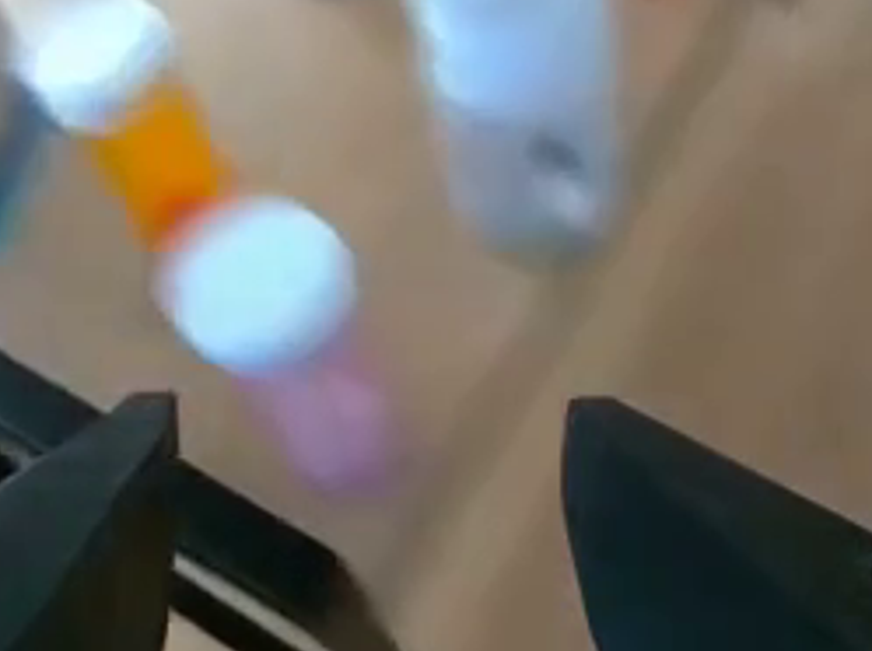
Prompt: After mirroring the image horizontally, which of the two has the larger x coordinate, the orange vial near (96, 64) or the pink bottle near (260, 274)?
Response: The orange vial

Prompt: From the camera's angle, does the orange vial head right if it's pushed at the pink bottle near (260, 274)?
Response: Yes

